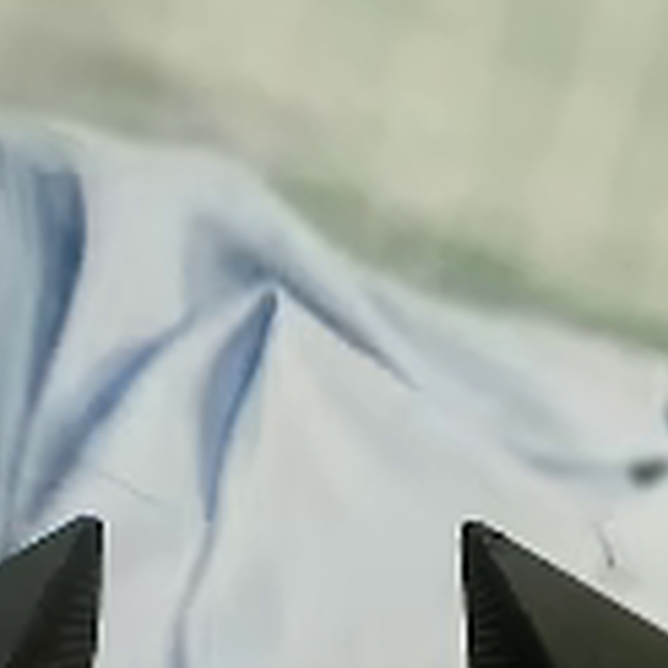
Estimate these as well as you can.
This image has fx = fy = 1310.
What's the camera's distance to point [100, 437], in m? About 0.301 m.
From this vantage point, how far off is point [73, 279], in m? About 0.283 m.
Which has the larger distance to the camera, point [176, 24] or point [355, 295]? Point [355, 295].
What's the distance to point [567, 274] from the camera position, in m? About 0.414 m.
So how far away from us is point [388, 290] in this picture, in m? About 0.357 m.
